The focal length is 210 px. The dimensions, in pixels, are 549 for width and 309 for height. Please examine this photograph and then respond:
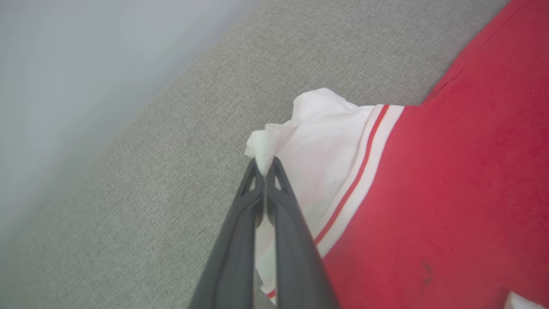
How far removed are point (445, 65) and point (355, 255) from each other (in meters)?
0.180

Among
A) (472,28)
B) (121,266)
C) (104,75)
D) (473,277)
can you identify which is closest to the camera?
(473,277)

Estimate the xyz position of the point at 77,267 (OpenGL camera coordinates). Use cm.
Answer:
(-17.5, -10.7, -17.4)

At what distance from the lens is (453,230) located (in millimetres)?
142

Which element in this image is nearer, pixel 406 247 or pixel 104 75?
pixel 406 247

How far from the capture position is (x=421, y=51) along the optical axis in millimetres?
188

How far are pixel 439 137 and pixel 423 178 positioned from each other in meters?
0.037

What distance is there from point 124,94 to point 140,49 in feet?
0.270

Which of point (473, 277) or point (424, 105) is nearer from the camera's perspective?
point (473, 277)

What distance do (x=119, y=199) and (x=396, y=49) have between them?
0.965 ft

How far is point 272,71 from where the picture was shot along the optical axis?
0.208 m

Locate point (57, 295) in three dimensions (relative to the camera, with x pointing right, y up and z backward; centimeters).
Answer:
(-19.2, -13.1, -16.8)

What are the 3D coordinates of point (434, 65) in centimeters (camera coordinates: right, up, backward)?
(14.3, 7.4, -18.2)

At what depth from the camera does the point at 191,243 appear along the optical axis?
16.4cm

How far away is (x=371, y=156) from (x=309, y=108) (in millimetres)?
63

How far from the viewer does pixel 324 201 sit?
160 mm

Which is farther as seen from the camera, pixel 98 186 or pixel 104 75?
pixel 104 75

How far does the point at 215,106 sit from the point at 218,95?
0.014 metres

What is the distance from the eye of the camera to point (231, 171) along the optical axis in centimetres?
17.8

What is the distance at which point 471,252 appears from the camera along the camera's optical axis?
0.132 metres

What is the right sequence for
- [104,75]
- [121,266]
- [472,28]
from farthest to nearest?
[104,75]
[472,28]
[121,266]

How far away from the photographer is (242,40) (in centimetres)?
23.5

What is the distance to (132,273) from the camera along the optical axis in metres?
0.164
